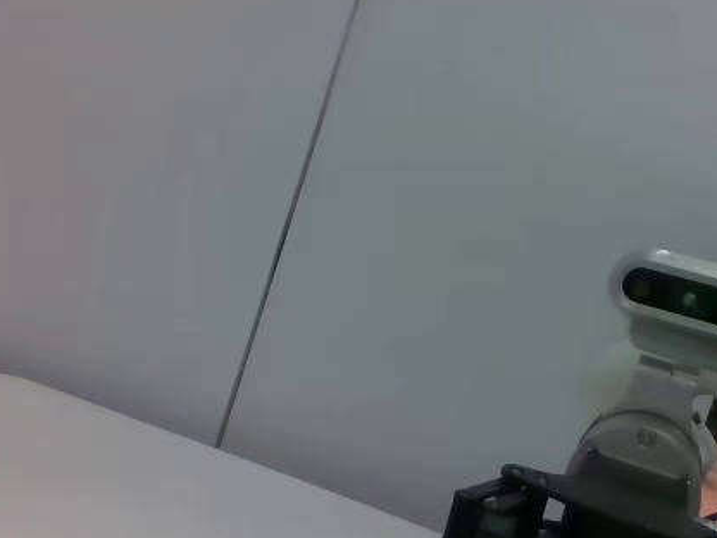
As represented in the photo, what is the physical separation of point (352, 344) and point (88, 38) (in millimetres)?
366

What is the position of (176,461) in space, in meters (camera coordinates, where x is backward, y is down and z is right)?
(-0.832, 0.152, -0.143)

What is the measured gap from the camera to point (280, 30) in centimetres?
93.0

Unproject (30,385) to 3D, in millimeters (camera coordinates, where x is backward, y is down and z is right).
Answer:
(-928, 102, -287)

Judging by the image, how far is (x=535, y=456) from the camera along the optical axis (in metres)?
0.88

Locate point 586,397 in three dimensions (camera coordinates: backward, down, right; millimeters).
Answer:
(-807, 99, 176)

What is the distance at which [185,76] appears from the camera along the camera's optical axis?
946 mm

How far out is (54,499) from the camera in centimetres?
65.9

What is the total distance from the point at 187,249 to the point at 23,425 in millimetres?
222

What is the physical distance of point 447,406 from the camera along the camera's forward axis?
0.90 m

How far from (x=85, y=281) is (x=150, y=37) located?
229 millimetres

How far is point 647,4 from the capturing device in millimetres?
871

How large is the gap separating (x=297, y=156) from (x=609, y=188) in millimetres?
270

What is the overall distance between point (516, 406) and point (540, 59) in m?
0.29

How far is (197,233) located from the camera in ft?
3.10

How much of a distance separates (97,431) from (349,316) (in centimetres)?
23.0

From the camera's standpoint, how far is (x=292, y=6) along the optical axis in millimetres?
928

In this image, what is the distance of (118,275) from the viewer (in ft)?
3.14
